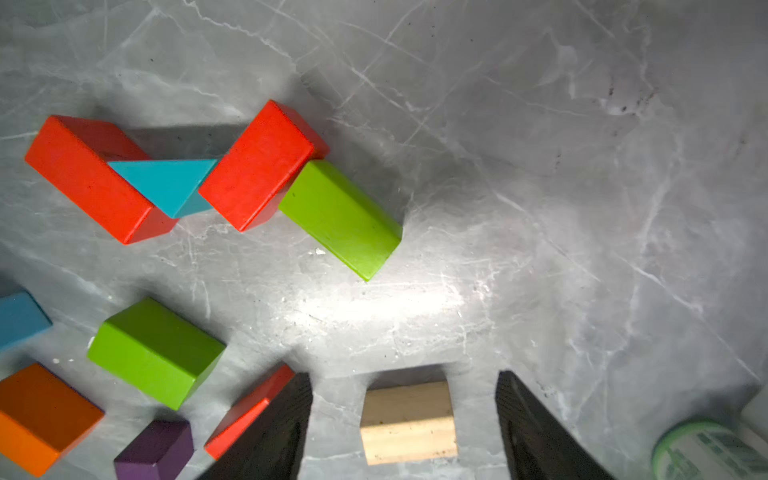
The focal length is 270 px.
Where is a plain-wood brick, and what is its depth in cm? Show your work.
Location: (407, 419)
Edges: (360, 429), (453, 418)
Span in pixels = √((453 - 360)² + (429 - 418)²) = 94 px
Real span ≈ 5.9 cm
Distance = focal length × real span / span in pixels = 270 × 5.9 / 94 = 16.9 cm
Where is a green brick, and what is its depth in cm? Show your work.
Location: (340, 217)
Edges: (296, 179), (389, 257)
Span in pixels = √((389 - 296)² + (257 - 179)²) = 121 px
Real span ≈ 6.0 cm
Distance = focal length × real span / span in pixels = 270 × 6.0 / 121 = 13.4 cm
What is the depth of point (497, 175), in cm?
16.1
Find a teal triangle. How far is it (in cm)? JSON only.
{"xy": [167, 182], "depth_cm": 13.6}
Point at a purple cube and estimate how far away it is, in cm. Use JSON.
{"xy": [153, 448], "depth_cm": 18.8}
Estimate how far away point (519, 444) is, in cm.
8.1
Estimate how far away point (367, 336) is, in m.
0.19
